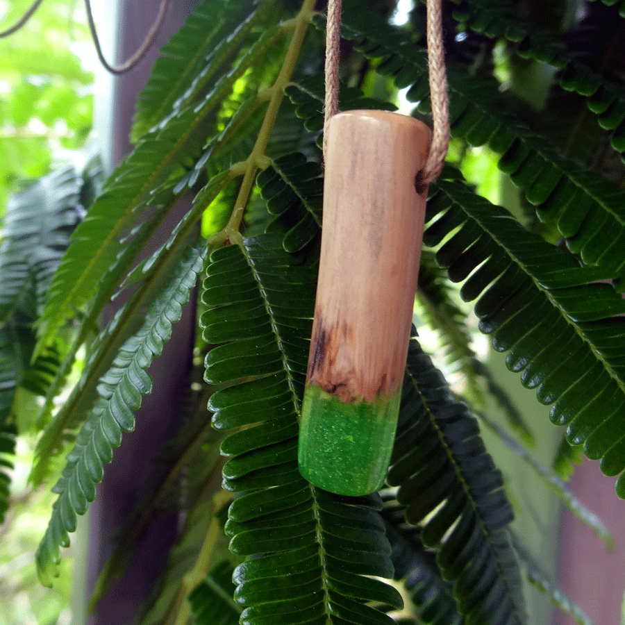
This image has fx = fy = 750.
Give the depth of the fern frond located at (114, 413) relative to the camera. Give it in cm. Tell me briefly. Maybe 11.2 cm.
How long is the driftwood pendant located at (362, 299) please (cm)? Tell me briefly. around 4.6 cm
Set the gripper width for the driftwood pendant located at (362, 299): how wide is it (cm)? Tell me briefly. 1.1 cm wide.
What is the length of the fern frond located at (114, 413) at its widest or tallest, whichever is longer (cm)? Tell me briefly. It's 5.7 cm long.
Before I do anything, I need to know how wide the resin tip located at (346, 442) is. Give it in cm. Tell me briefly. Maybe 1.2 cm.
Estimate how far the driftwood pendant located at (362, 299) lies from the resin tip located at (346, 442) in the physical scene. Give it in cm. Tell me briefly. About 1.7 cm.
